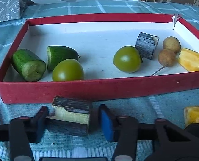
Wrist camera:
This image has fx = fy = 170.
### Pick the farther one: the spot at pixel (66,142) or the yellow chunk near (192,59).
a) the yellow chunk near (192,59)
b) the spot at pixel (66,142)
a

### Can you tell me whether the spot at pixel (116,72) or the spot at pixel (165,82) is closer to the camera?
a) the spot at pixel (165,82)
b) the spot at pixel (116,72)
a

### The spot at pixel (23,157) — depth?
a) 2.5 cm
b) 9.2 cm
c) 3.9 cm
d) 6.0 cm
d

